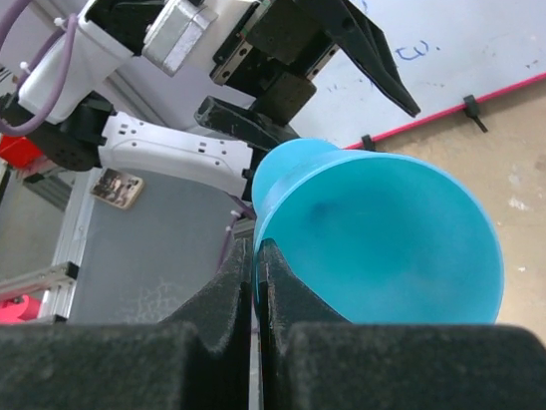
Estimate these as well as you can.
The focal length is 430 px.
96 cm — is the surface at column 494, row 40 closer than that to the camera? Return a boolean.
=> true
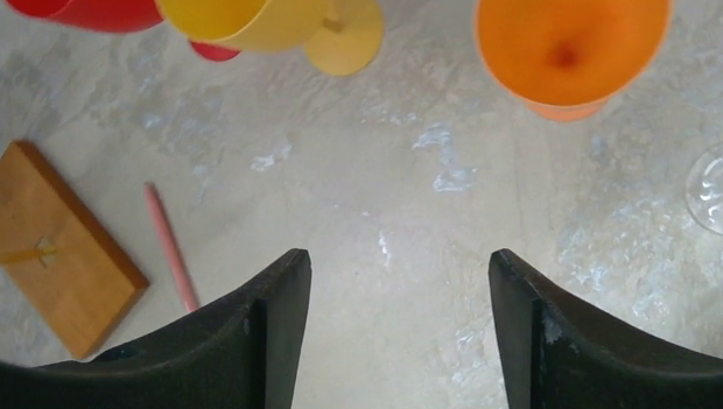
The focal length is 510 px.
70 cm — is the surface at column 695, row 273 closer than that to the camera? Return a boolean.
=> true
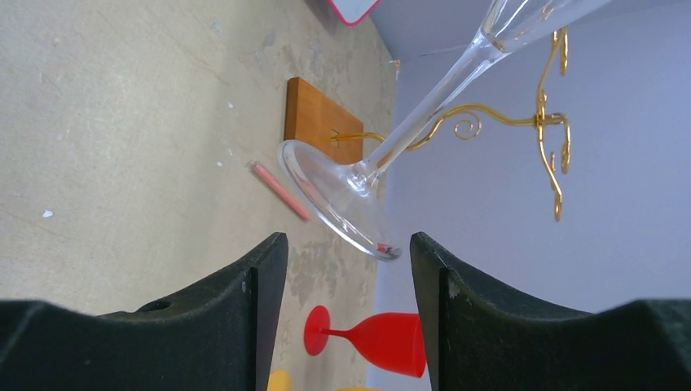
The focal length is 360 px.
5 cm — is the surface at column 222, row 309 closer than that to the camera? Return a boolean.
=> false
